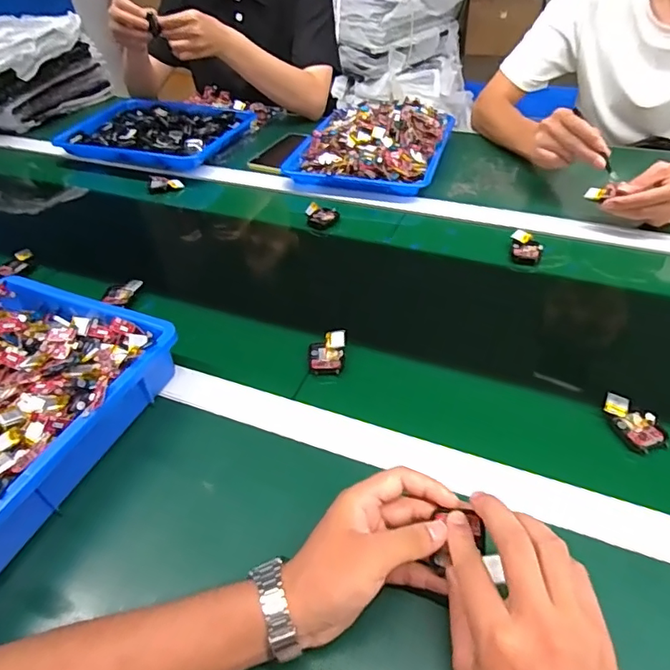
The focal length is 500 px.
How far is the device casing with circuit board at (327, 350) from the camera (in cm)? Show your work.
Opposite edges: (335, 329), (335, 375)
True span ≈ 4.9 cm
Apparent span = 375 - 329 = 46 px
Depth = focal length · true span / apparent span = 500 · 4.9 / 46 = 53.3 cm
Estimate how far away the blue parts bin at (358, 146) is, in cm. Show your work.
Opposite edges: (295, 150), (437, 167)
True span ≈ 25.4 cm
Apparent span = √((437 - 295)² + (167 - 150)²) = 143 px
Depth = focal length · true span / apparent span = 500 · 25.4 / 143 = 88.8 cm
